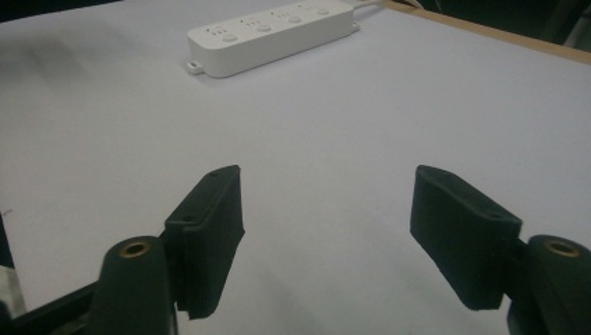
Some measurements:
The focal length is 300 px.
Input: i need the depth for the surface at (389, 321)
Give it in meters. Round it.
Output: 0.14 m
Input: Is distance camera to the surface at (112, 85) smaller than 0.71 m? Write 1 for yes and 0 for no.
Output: 1
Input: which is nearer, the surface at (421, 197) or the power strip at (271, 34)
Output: the surface at (421, 197)
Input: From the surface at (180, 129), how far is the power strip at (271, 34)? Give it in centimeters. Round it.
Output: 15 cm
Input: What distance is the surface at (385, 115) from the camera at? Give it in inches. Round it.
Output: 10 in
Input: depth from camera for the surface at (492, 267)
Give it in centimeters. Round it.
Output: 7 cm
